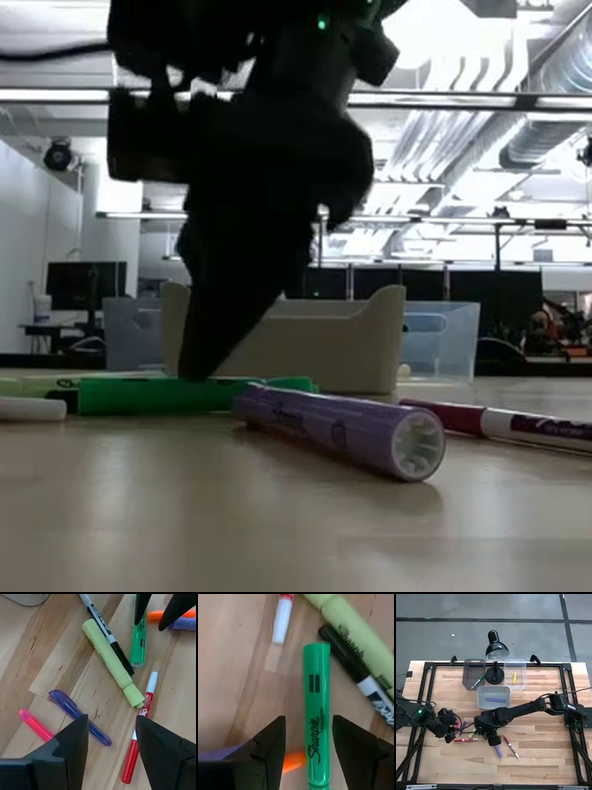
How far ahead of your fingertips is the yellow-green marker near x=367, y=654, counting only the way the gripper faces in millimeters? Roughly is fine. Leave out the unit.
Answer: 22
Report the horizontal and vertical correction that brings the gripper in line with the black-and-white marker near x=365, y=683. Give it in millimeters. Roughly is fine.
Answer: right 38, then up 19
How far away is the green marker near x=316, y=711 from the hand's fingertips in millimeters? Roughly is fine. Leave out the unit.
Answer: 8
